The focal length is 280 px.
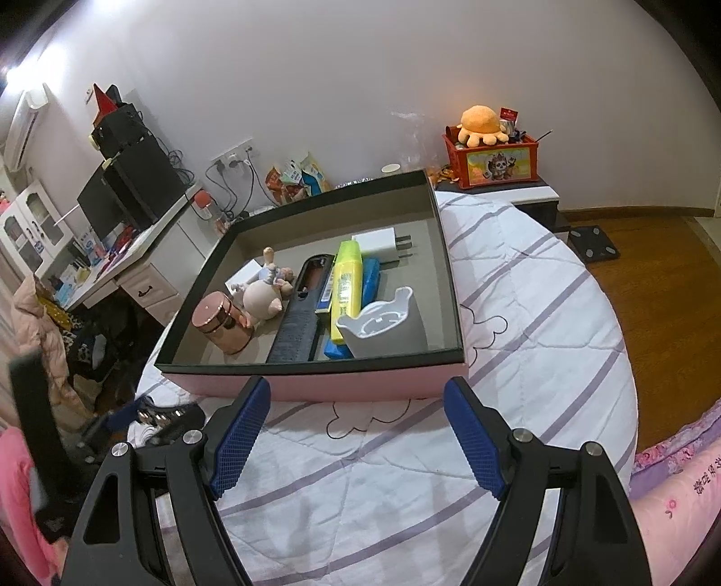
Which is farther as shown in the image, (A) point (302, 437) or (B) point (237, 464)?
(A) point (302, 437)

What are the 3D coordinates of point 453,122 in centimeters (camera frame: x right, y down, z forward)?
(39.2, -74.7, 87.9)

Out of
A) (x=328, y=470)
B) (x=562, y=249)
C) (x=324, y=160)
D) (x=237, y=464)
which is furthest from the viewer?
(x=324, y=160)

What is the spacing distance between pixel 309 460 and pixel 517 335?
182 millimetres

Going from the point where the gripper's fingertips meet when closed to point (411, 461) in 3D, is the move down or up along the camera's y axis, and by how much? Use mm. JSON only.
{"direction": "down", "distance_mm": 62}

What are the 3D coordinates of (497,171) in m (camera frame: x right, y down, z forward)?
(0.509, -0.494, 0.812)

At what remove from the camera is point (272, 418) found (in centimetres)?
21.5

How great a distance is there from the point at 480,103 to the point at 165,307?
5.194 ft

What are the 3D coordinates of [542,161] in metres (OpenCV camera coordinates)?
(0.855, -0.678, 0.925)

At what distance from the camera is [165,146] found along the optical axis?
3.155 feet

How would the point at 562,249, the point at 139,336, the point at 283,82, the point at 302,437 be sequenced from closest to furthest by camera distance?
1. the point at 302,437
2. the point at 562,249
3. the point at 283,82
4. the point at 139,336

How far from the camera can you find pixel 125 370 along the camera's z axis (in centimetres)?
134.6

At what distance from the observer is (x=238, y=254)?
1.225 ft

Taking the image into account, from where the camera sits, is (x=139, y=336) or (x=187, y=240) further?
(x=139, y=336)

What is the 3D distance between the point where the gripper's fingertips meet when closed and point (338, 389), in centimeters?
6.1

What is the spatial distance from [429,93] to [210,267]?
3.357 feet

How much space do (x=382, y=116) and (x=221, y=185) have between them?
806 millimetres

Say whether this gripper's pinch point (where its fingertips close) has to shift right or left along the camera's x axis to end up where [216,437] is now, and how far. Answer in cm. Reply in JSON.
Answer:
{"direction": "left", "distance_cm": 4.5}

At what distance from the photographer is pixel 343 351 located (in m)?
0.22

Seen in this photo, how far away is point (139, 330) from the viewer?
56.65 inches

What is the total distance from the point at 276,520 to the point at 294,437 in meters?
0.07

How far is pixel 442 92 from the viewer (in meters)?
0.79

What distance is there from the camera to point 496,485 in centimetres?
6.1

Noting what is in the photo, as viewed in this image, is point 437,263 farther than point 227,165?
No

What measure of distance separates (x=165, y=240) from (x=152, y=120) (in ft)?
2.21

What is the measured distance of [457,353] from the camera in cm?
14.1

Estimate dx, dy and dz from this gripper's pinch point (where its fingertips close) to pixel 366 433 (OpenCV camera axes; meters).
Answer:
(0.007, 0.051, 0.054)
